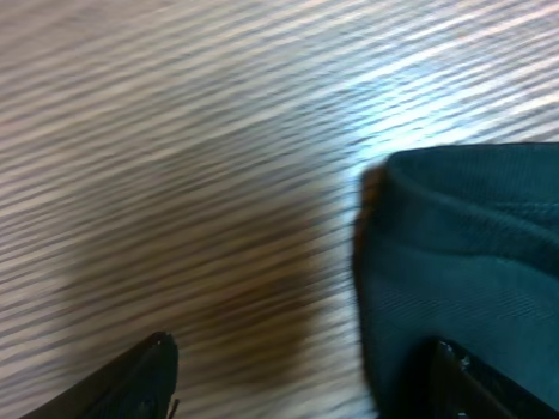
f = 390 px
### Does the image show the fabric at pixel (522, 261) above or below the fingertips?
above

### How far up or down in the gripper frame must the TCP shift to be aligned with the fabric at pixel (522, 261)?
1.5 centimeters up

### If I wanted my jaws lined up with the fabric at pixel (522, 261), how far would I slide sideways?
5.9 centimeters right

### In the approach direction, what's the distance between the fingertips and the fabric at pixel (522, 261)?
roughly 1.8 centimeters

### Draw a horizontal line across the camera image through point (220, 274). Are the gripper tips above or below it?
below

